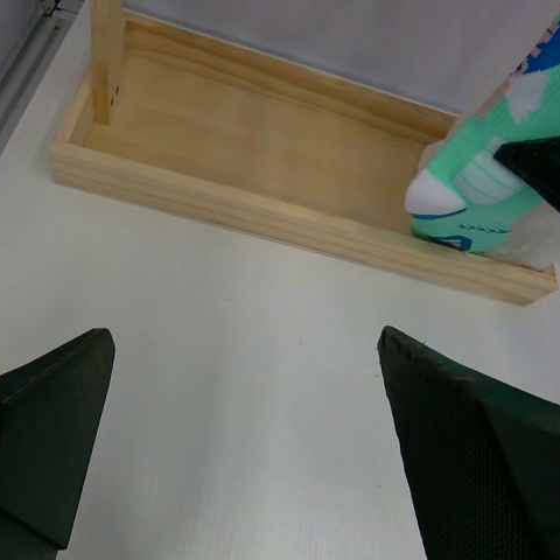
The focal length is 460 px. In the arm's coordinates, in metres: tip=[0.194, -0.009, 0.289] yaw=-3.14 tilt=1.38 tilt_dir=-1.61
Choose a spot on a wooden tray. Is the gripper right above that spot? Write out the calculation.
Wooden tray: at (244, 210)
Where the gripper would land: (166, 455)
Error right in the picture: about 0.056 m
Error up in the picture: about 0.236 m
Picture right, in the arm's axes = (cos(yaw), sin(yaw)) = (cos(-3.14), sin(-3.14)) = (-1.000, -0.002)
Picture up, in the arm's axes = (-sin(yaw), cos(yaw)) = (0.002, -1.000)
Move = error right * picture right + error up * picture up = 0.056 * (-1.000, -0.002) + 0.236 * (0.002, -1.000) = (-0.056, -0.236) m
Goal = tip + move = (0.194, -0.009) + (-0.056, -0.236) = (0.138, -0.245) m
Distance to move = sqrt((-0.056)^2 + (-0.236)^2) = 0.243 m
Lined up (within 0.02 m)? 0.243 >= 0.02, so no
